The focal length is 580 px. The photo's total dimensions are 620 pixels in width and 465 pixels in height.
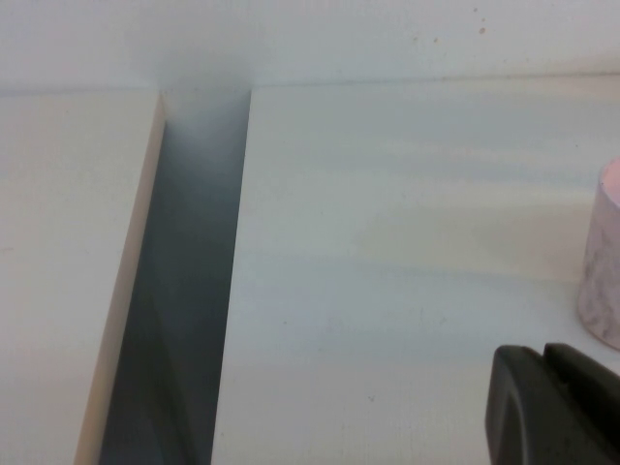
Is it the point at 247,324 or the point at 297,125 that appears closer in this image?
the point at 247,324

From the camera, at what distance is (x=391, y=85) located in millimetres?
538

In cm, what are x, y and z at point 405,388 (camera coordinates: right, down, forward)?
(4.6, 7.6, 28.6)

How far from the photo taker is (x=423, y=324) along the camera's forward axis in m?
0.317

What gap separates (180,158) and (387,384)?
0.357 meters

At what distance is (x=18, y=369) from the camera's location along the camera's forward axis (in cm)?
30.2

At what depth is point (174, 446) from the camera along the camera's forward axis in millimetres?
758

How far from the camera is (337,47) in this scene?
522 millimetres

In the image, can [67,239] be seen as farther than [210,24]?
No

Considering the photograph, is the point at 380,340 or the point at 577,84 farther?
the point at 577,84

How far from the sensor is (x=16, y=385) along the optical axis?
0.295 m

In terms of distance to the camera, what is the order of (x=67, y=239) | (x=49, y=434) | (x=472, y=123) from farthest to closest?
(x=472, y=123)
(x=67, y=239)
(x=49, y=434)

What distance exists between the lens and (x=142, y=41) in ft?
1.665

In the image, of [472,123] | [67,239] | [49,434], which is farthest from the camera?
[472,123]

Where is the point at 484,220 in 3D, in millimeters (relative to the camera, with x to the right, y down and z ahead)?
(115, -9, 384)

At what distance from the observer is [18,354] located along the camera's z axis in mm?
310

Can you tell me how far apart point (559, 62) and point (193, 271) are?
42.7cm

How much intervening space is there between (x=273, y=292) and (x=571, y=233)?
0.193 metres

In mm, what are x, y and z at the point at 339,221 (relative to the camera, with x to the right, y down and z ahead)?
(19, -9, 388)

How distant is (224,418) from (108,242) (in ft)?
0.521

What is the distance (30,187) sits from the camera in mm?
426

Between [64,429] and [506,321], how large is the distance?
0.755 ft

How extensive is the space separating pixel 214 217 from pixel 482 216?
30.8cm
